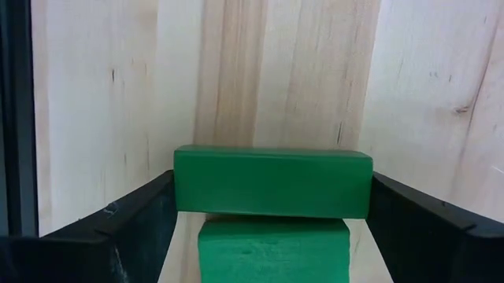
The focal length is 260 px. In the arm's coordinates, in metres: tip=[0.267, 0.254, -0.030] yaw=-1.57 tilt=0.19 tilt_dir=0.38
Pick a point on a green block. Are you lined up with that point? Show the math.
Green block: at (272, 182)
Spot straight below the gripper: (275, 183)
Gap right in the picture ≈ -0.002 m
Gap up in the picture ≈ 0.010 m
Picture right, in the arm's axes = (cos(yaw), sin(yaw)) = (cos(-1.57), sin(-1.57)) = (0.001, -1.000)
Picture up, in the arm's axes = (-sin(yaw), cos(yaw)) = (1.000, 0.001)
Move = gap right × picture right + gap up × picture up = -0.002 × (0.001, -1.000) + 0.010 × (1.000, 0.001) = (0.010, 0.002) m
Target = tip + move = (0.267, 0.254) + (0.010, 0.002) = (0.277, 0.256) m
Distance to move = √(0.010² + 0.002²) = 0.010 m
Lined up (within 0.02 m)? 0.010 < 0.02, so yes
